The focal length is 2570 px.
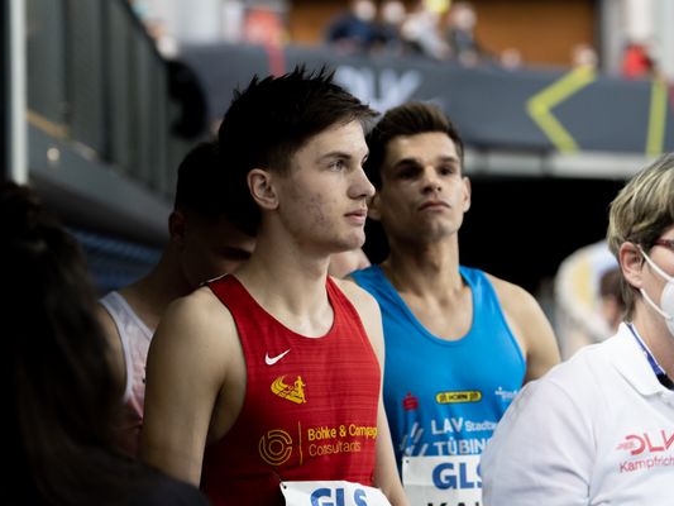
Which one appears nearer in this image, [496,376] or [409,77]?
[496,376]

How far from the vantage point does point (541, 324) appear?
6.97 meters

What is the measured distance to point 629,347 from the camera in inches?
208

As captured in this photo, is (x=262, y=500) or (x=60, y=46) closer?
(x=262, y=500)

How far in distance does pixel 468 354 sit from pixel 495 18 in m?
40.1

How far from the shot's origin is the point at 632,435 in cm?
502

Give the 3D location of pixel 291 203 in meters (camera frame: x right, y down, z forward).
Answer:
(-0.09, -0.10, 5.19)

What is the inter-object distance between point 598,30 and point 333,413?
41.2 meters

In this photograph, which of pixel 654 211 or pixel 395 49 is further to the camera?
pixel 395 49

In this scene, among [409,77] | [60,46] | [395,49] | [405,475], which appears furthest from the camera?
[395,49]

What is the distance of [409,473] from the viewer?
6417mm

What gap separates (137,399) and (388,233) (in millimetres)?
1478

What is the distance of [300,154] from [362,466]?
0.64 m

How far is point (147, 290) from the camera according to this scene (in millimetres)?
6197

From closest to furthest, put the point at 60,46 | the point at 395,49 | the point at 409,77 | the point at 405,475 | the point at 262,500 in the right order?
1. the point at 262,500
2. the point at 405,475
3. the point at 60,46
4. the point at 409,77
5. the point at 395,49

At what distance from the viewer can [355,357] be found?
516cm

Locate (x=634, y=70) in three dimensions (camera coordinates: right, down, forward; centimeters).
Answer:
(360, -221, 3113)

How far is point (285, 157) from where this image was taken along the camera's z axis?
5211 mm

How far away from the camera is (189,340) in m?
4.74

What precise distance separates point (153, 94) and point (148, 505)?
15539 millimetres

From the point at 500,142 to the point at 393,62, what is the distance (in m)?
1.87

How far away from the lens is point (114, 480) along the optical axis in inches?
124

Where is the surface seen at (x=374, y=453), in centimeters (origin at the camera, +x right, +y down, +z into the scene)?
(8, 41, 530)
